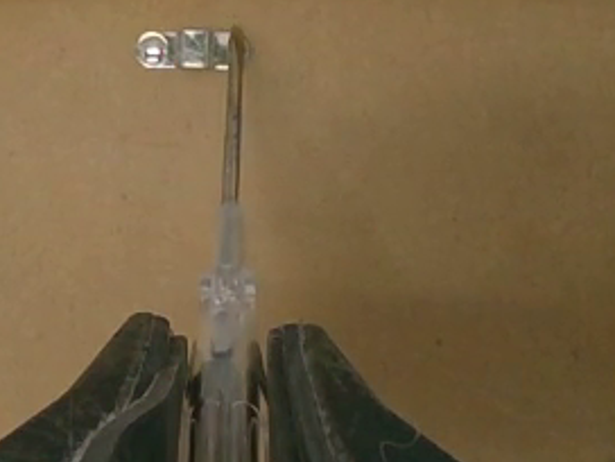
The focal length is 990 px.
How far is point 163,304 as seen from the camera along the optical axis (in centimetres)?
21.0

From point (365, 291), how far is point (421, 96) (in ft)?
0.138

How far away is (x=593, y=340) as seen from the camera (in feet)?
0.679

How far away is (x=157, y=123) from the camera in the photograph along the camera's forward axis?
20.8cm

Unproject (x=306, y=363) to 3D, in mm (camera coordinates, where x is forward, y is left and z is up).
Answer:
(117, 0, -16)

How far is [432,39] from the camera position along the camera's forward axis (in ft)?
0.671

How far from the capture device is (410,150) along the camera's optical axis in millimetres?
206

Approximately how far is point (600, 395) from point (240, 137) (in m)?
0.092

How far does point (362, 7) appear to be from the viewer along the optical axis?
0.205m

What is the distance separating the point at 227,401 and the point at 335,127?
3.68 inches

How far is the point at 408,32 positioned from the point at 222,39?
3.9 cm

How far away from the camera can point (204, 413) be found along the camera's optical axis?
4.87 inches

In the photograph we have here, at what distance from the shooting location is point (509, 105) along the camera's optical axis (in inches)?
8.05

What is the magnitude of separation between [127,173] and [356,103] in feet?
0.166

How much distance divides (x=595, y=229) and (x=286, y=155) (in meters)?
0.065

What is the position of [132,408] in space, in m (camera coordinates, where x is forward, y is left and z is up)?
(0.099, 0.018, -0.018)

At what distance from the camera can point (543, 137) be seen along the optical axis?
20.5 centimetres

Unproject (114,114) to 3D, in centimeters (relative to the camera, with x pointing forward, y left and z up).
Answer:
(20.8, 4.2, 2.5)
